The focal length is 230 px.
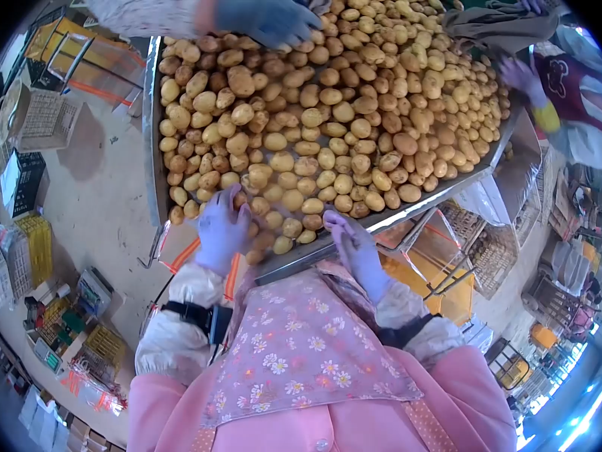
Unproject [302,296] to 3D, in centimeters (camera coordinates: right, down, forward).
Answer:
(0.2, 10.7, 34.2)

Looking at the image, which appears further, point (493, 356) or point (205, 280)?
point (493, 356)

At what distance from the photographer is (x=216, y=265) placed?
0.36m

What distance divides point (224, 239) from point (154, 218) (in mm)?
182

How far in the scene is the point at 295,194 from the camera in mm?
479

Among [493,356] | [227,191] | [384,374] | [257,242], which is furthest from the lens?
[493,356]

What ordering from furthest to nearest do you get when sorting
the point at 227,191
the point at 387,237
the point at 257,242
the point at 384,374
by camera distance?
the point at 387,237 → the point at 257,242 → the point at 227,191 → the point at 384,374

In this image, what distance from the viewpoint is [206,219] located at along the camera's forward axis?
38.1cm

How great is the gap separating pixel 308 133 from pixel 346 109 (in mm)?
91

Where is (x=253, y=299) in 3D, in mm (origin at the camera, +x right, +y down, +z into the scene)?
(-84, 126, 383)

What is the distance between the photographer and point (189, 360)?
0.28 m

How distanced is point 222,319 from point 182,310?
70 millimetres

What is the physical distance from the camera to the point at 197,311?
0.32 meters

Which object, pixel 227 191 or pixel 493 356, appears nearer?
pixel 227 191

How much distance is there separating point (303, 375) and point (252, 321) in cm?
13.9

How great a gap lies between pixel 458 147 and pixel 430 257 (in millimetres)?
561

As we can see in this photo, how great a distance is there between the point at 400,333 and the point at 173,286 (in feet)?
1.26

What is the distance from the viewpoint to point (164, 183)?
43.5 centimetres

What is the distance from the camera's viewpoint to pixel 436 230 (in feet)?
2.84

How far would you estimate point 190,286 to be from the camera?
326 millimetres

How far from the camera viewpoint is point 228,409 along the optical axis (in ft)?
0.53

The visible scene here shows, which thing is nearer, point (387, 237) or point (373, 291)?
point (373, 291)

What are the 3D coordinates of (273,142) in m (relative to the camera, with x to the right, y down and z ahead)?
(-0.053, -0.164, 0.434)
